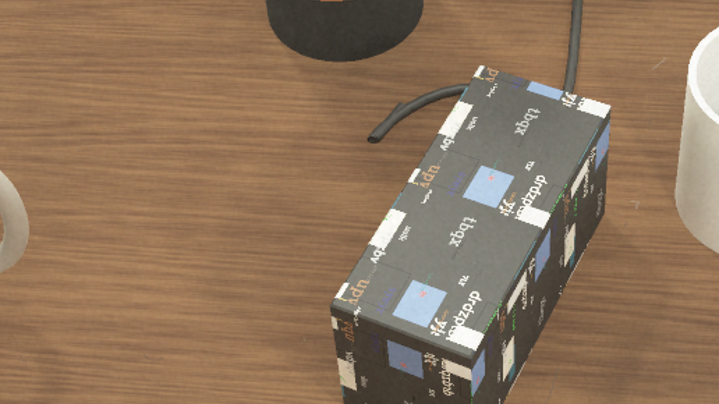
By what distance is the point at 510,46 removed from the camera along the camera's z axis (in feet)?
2.65

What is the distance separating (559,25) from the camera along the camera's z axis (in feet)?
2.68

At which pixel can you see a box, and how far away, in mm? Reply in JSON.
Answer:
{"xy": [473, 259], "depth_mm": 644}

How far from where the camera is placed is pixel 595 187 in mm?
710

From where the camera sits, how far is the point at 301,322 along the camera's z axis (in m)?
0.72

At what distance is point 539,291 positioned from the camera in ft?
2.23
